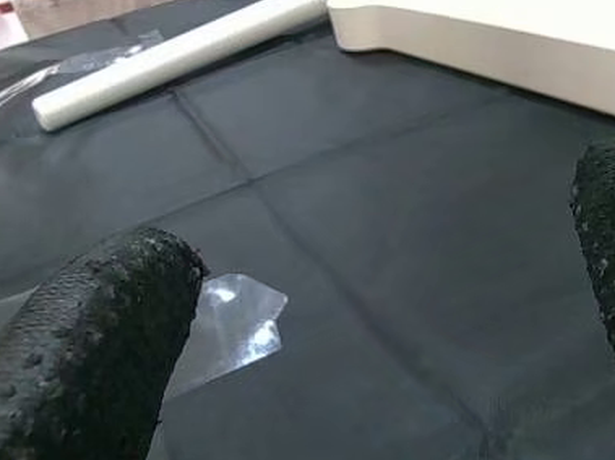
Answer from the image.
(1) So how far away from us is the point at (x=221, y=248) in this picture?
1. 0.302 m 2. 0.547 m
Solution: 1.
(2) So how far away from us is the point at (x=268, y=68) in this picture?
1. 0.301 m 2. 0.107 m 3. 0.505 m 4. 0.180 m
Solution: 3.
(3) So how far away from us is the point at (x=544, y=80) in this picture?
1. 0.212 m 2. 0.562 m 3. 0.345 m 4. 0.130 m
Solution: 3.
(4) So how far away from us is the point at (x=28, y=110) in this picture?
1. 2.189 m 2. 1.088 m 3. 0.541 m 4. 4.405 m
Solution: 3.
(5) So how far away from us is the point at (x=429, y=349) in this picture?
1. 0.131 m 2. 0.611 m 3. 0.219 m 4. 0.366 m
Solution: 3.
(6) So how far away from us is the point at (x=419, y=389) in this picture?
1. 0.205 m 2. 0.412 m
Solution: 1.
